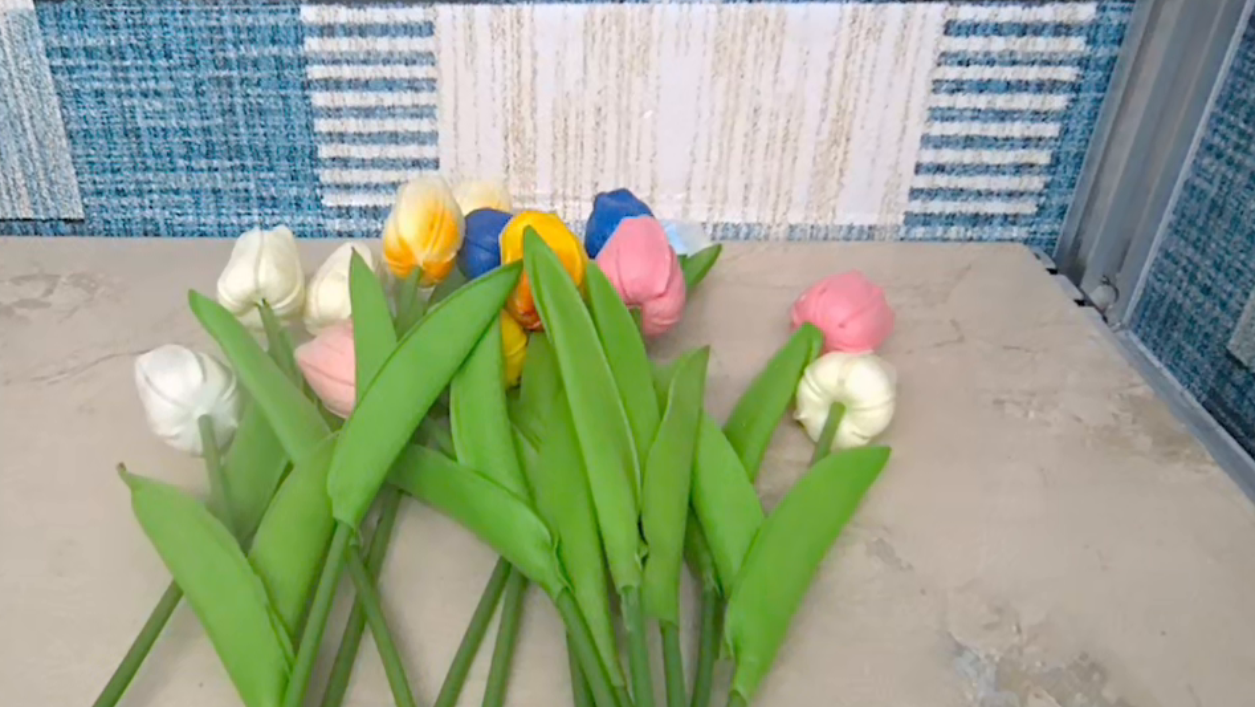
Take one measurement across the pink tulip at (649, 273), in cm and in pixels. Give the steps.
True size ≈ 4.0 cm
Edge pixels: (617, 226), (679, 318)
Size in pixels = √((679 - 617)² + (318 - 226)²) = 111 px
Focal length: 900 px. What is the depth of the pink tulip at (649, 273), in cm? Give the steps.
Depth = focal length × true size / size in pixels = 900 × 4.0 / 111 = 32.4 cm
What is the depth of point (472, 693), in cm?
25.6
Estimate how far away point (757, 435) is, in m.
0.312
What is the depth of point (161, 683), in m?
0.258
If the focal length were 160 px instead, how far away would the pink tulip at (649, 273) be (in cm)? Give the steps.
Depth = focal length × true size / size in pixels = 160 × 4.0 / 111 = 5.8 cm
